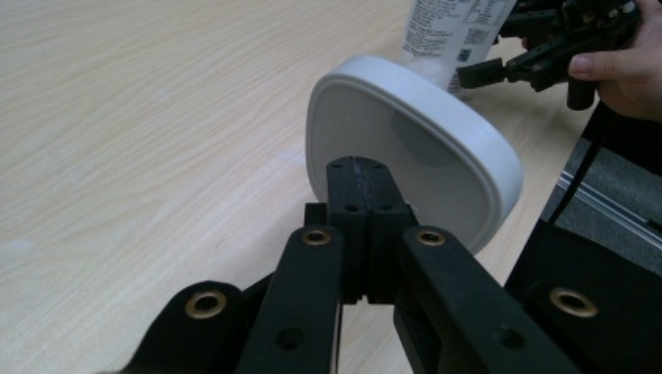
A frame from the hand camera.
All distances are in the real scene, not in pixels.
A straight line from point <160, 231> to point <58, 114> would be 158 mm long.
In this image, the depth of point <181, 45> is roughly 372 mm.
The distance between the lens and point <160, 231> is 247 mm.
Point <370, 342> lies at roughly 225 mm from the camera.
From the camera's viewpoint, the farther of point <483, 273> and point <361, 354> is point <361, 354>.
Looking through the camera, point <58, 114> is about 296 mm away.
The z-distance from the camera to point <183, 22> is 397 mm.
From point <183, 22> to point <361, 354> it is 402 mm.
